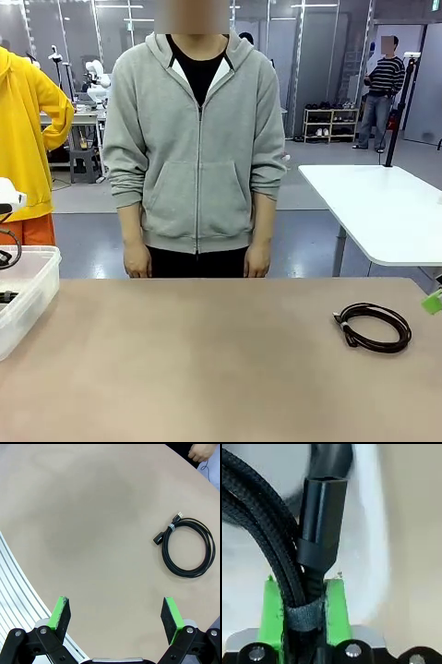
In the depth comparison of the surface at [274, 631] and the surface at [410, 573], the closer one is the surface at [274, 631].
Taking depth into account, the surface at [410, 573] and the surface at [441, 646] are 0.08m apart.
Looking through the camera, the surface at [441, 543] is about 0.33m away.
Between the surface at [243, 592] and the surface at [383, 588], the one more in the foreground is the surface at [383, 588].
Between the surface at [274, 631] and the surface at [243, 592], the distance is 0.24m.
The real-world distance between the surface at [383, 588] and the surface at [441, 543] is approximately 0.12m.
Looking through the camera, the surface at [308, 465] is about 0.30m away.
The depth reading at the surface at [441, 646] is 0.35m.
